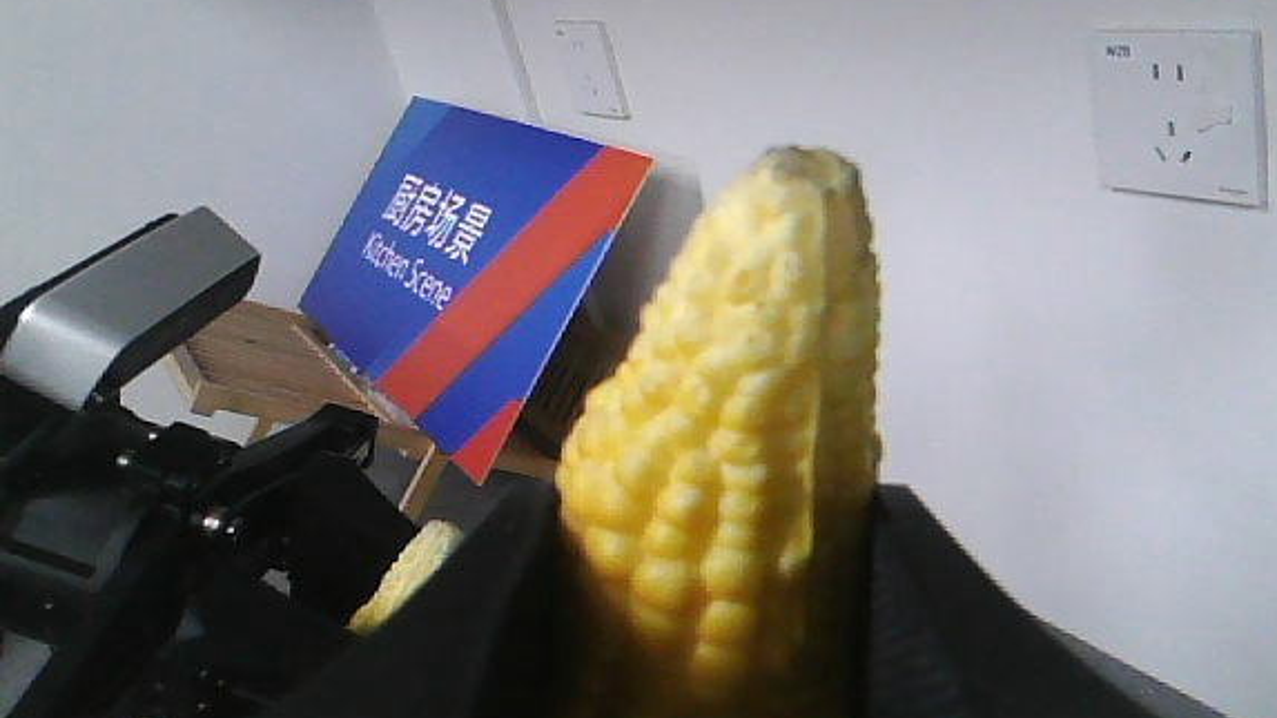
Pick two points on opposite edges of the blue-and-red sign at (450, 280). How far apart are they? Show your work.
Actual size ≈ 28.9 cm
Endpoints: (389, 395), (532, 127)
Size in pixels = √((532 - 389)² + (395 - 127)²) = 304 px
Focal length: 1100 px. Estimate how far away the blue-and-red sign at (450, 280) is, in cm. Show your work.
Distance = focal length × actual size / size in pixels = 1100 × 28.9 / 304 = 104.6 cm
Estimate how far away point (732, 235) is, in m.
0.10
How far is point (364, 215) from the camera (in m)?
1.29
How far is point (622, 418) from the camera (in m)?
0.11
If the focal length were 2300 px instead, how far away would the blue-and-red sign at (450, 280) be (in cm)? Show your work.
Distance = focal length × actual size / size in pixels = 2300 × 28.9 / 304 = 218.7 cm
